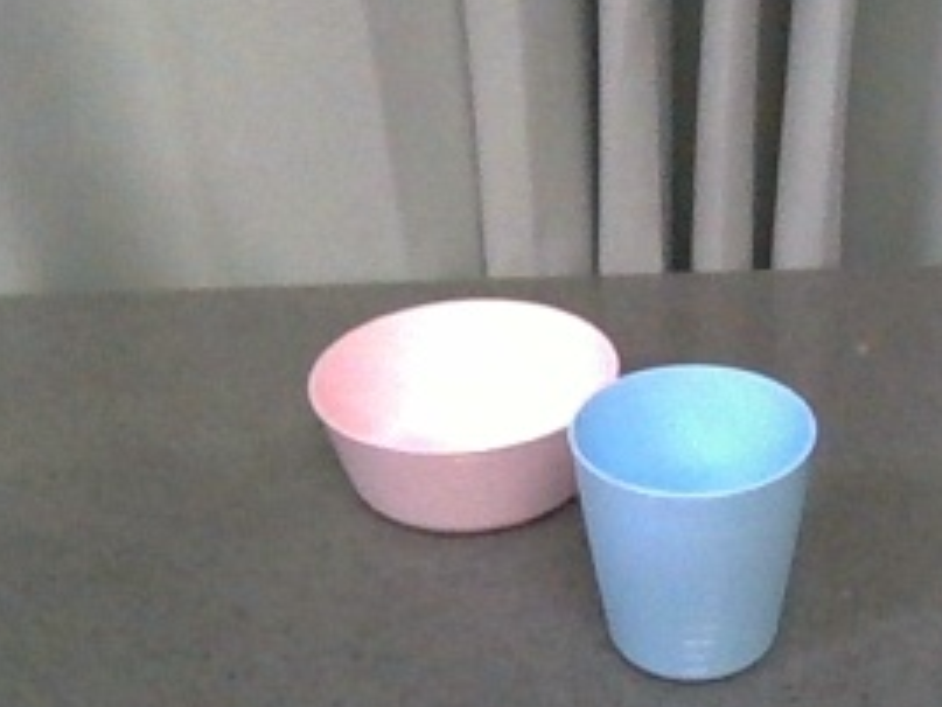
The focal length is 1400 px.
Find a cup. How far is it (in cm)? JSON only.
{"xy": [695, 456], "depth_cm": 46.9}
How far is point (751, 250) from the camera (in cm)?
72.4
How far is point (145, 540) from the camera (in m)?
0.526
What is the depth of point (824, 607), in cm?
48.8
